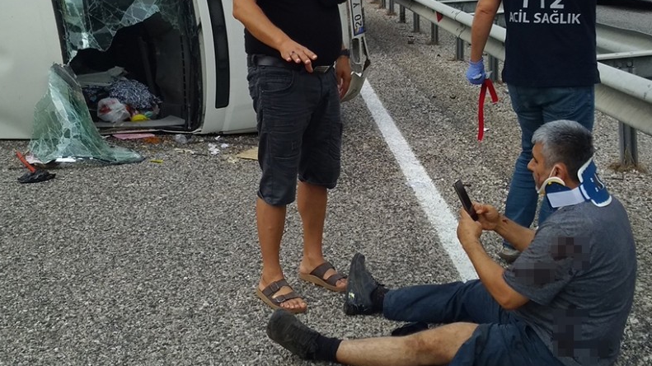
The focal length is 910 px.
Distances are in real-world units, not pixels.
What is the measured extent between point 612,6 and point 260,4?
17.9 meters

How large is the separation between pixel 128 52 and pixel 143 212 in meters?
2.60

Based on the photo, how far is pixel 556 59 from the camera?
165 inches

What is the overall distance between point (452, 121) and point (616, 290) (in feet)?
14.9

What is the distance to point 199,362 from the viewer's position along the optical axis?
3.55 m

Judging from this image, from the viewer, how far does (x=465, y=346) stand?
11.0 ft

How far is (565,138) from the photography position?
3204 mm

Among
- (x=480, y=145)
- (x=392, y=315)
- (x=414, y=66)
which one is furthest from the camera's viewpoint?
(x=414, y=66)

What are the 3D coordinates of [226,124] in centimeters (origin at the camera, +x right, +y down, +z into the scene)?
(-77, -45, 696)

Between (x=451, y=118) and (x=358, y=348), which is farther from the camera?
(x=451, y=118)

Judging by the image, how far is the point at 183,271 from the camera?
4.45 metres

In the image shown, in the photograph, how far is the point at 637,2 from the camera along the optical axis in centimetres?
2138

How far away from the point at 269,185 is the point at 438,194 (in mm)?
1710

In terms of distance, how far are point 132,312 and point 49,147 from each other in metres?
2.82

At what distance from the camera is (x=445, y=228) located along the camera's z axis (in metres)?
4.92

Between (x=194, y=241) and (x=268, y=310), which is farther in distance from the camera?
(x=194, y=241)

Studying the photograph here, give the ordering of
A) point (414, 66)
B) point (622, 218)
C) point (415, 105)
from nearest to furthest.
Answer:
point (622, 218)
point (415, 105)
point (414, 66)

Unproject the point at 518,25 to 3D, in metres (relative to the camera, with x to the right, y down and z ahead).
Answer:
(0.90, -0.74, 4.25)

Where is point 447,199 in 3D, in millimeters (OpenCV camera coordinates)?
(718, 91, 5417)

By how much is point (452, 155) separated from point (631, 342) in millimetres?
2964

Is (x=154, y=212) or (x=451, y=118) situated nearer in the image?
(x=154, y=212)

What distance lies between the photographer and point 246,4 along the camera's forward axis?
3.79 m

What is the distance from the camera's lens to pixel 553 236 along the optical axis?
3113 mm
